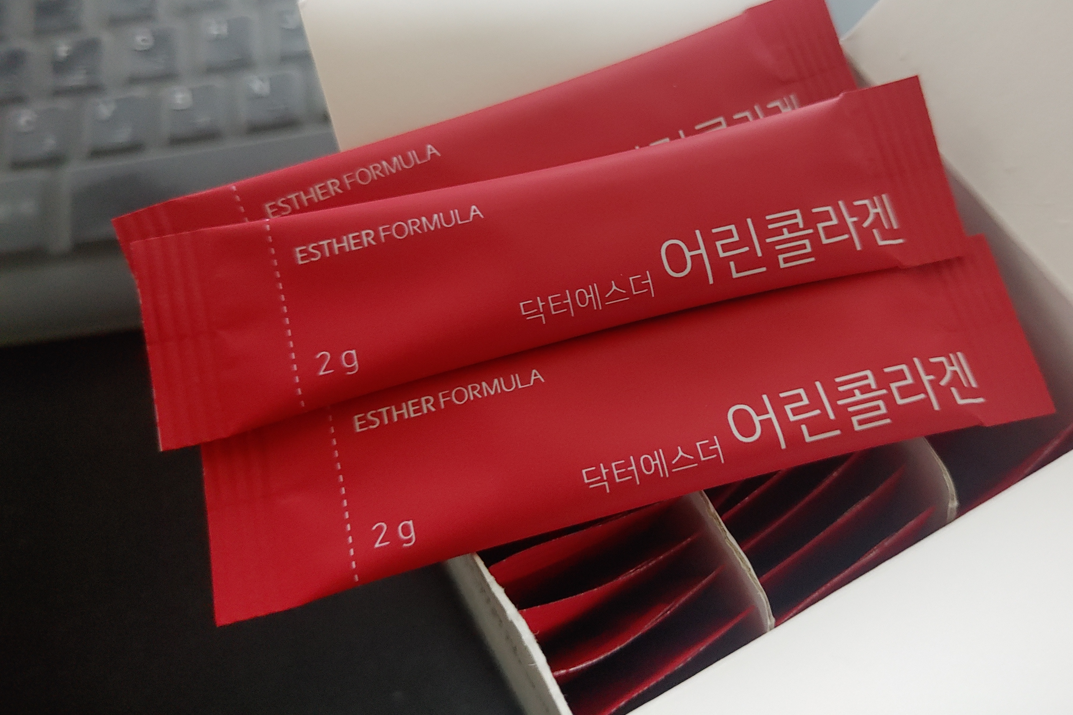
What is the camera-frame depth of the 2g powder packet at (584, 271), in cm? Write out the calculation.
Edge pixels: (147, 350), (948, 181)
True size across the view ≈ 10.3 cm
Size in the image = √((948 − 147)² + (350 − 181)²) = 819 px
Focal length ≈ 900 px
Distance = focal length × true size / size in the image = 900 × 10.3 / 819 = 11.3 cm
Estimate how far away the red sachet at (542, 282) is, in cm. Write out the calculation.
Edge pixels: (147, 351), (948, 182)
True size across the view ≈ 10.3 cm
Size in the image = √((948 − 147)² + (351 − 182)²) = 819 px
Distance = focal length × true size / size in the image = 900 × 10.3 / 819 = 11.3 cm
